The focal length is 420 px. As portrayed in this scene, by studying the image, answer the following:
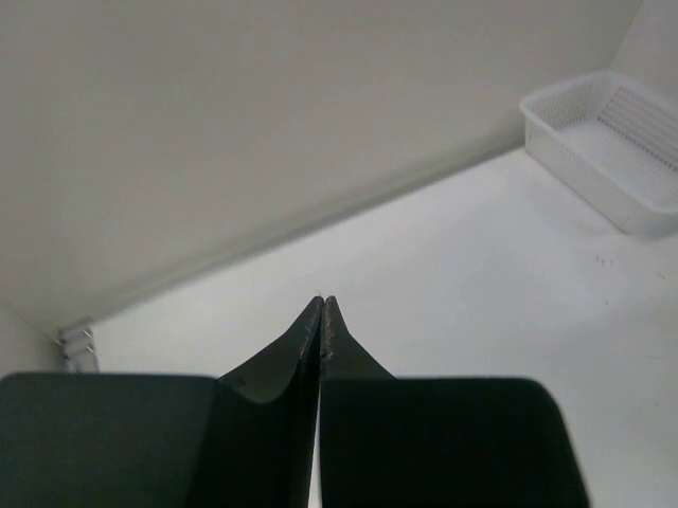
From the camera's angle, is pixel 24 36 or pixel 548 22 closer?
pixel 24 36

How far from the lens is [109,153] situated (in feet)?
1.597

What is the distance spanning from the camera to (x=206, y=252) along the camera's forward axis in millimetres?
699

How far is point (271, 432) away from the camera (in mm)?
49

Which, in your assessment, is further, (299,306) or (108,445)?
(299,306)

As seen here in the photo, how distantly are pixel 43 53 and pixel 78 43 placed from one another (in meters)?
0.031

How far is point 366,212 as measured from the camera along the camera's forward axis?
2.566ft

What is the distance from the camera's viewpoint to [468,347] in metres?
0.619

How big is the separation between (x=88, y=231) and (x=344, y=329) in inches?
21.85

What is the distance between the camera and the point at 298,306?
0.665 m

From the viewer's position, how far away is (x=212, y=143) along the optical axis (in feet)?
1.790

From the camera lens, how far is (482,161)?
861 mm

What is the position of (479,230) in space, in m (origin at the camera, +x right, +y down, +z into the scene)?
(0.253, -0.050, 0.751)

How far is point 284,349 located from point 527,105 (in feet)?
2.854

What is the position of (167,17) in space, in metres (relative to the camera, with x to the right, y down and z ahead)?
(-0.171, -0.241, 0.412)

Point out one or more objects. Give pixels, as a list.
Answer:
- white mesh basket (614, 148)

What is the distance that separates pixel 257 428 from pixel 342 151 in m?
0.662
